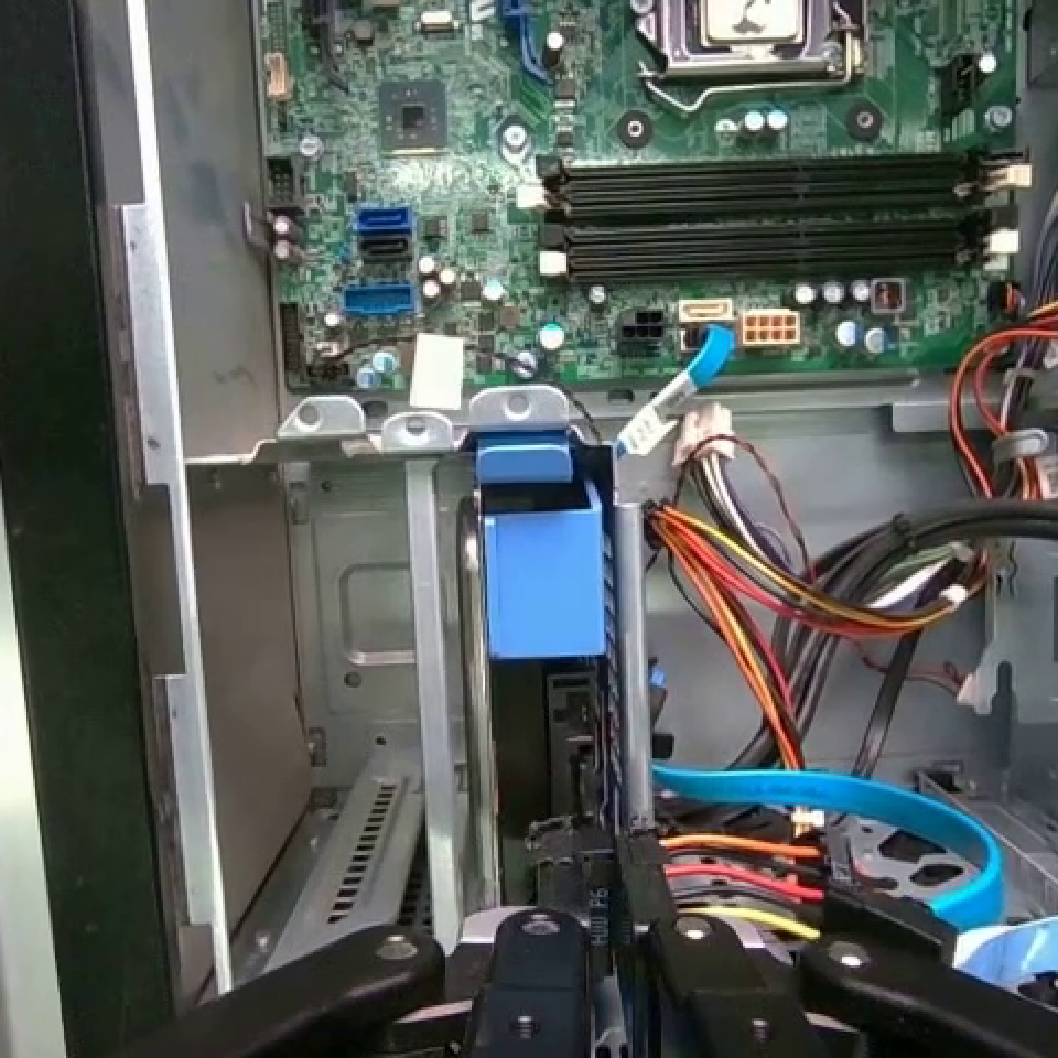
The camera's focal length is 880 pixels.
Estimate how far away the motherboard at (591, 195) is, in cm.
28.5
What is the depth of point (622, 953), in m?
0.129
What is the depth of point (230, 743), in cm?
22.7
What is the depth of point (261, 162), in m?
0.288
